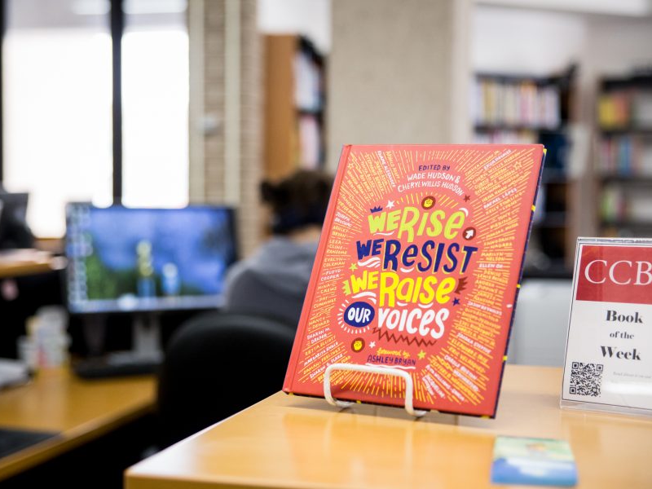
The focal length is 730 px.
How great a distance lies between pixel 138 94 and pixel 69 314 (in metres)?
2.83

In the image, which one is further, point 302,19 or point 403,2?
point 302,19

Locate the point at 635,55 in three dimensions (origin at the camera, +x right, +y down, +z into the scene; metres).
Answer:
(2.76, -1.69, 6.59)

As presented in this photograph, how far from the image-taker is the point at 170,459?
0.54 meters

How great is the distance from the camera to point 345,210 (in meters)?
0.74

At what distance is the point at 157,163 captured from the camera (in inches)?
194

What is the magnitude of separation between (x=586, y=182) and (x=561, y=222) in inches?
25.8

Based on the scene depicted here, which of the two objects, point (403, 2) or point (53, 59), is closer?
point (403, 2)

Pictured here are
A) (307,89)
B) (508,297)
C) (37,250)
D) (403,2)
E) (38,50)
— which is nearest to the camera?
(508,297)

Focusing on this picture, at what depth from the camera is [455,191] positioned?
694 millimetres

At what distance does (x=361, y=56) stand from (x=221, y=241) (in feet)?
2.68

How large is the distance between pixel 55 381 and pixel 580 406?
185 cm

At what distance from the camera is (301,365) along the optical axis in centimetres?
70

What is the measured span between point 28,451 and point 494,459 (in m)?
1.27

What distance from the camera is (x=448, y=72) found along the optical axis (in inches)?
83.1

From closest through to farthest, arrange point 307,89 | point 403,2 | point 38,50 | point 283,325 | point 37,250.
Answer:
point 283,325
point 403,2
point 37,250
point 307,89
point 38,50

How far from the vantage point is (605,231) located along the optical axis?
21.0 feet

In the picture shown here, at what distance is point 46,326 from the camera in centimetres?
233

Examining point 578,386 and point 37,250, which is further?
point 37,250

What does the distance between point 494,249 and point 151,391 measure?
1598mm

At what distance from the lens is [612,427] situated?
2.07ft

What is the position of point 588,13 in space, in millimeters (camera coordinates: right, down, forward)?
(2289, -2019, 6436)

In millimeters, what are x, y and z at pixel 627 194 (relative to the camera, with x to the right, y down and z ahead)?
(2664, -442, 6507)
